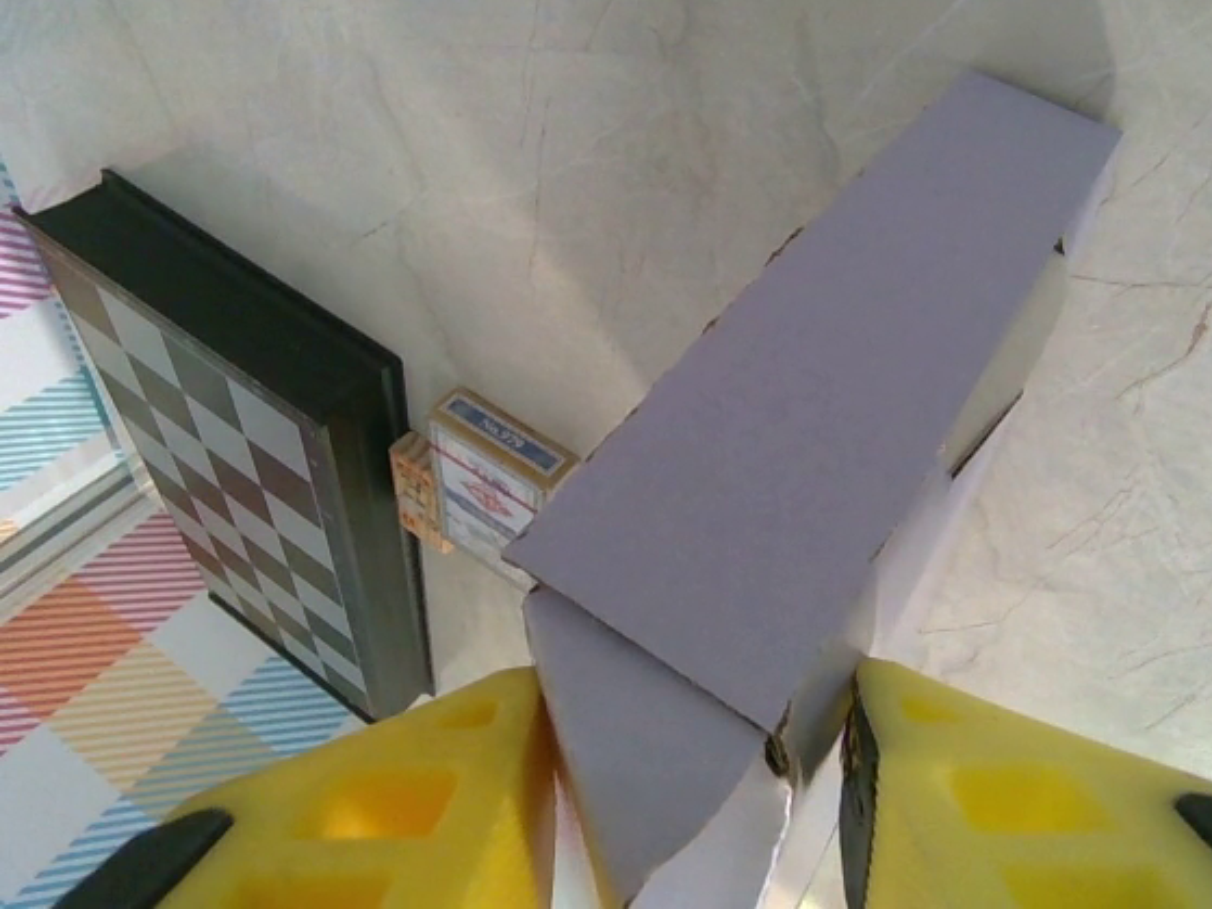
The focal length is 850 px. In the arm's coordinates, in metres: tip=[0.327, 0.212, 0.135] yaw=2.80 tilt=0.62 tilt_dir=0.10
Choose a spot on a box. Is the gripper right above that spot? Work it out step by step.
Box: at (720, 539)
Going straight down, the gripper lands at: (1024, 223)
Gap right in the image ≈ -0.001 m
Gap up in the image ≈ 0.023 m (measured in the arm's xy plane; from this camera angle, the point appears below the landing spot)
Image right, in the arm's axes = (cos(yaw), sin(yaw)) = (cos(2.80), sin(2.80)) = (-0.942, 0.335)
Image up, in the arm's axes = (-sin(yaw), cos(yaw)) = (-0.335, -0.942)
Move = gap right × image right + gap up × image up = -0.001 × (-0.942, 0.335) + 0.023 × (-0.335, -0.942) = (-0.007, -0.022) m
Target = tip + move = (0.327, 0.212) + (-0.007, -0.022) = (0.320, 0.190) m
Distance to move = √((-0.007)² + (-0.022)²) = 0.023 m
Lined up (within 0.02 m)? 0.023 ≥ 0.02, so no
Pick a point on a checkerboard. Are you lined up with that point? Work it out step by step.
Checkerboard: at (228, 458)
Going straight down, the gripper lands at: (1024, 223)
Gap right in the image ≈ -0.315 m
Gap up in the image ≈ -0.197 m
Image right, in the arm's axes = (cos(yaw), sin(yaw)) = (cos(2.80), sin(2.80)) = (-0.942, 0.335)
Image up, in the arm's axes = (-sin(yaw), cos(yaw)) = (-0.335, -0.942)
Move = gap right × image right + gap up × image up = -0.315 × (-0.942, 0.335) + (-0.197) × (-0.335, -0.942) = (0.363, 0.080) m
Target = tip + move = (0.327, 0.212) + (0.363, 0.080) = (0.690, 0.292) m
Distance to move = √(0.363² + 0.080²) = 0.372 m
Lined up (within 0.02 m)? 0.372 ≥ 0.02, so no
